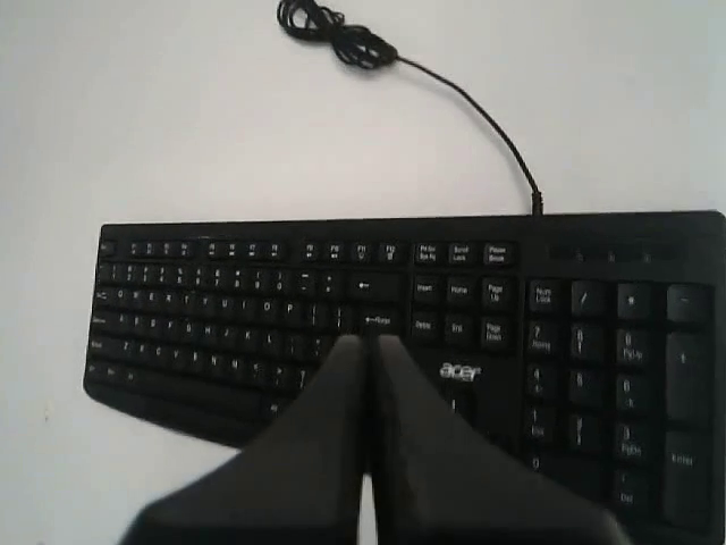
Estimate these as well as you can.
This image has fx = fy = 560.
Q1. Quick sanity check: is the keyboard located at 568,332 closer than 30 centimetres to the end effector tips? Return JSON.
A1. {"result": true}

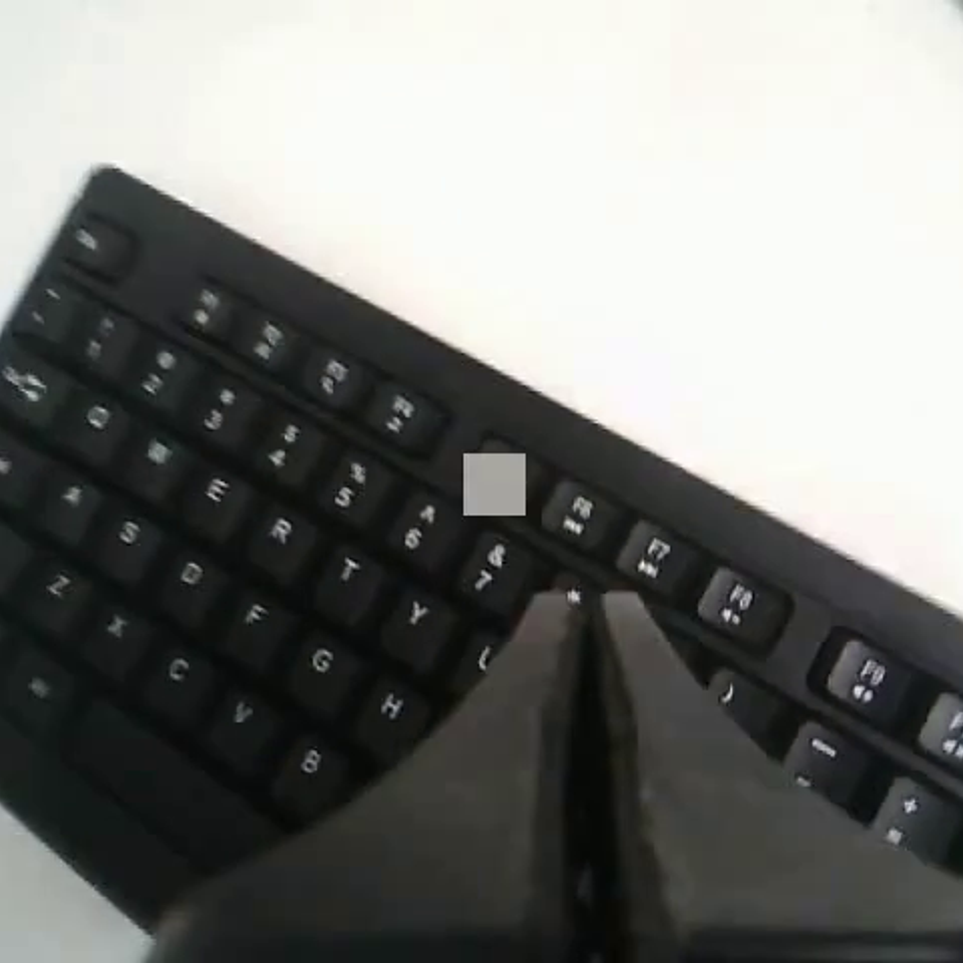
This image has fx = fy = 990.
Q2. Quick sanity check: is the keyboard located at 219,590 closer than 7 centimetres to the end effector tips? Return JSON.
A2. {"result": false}

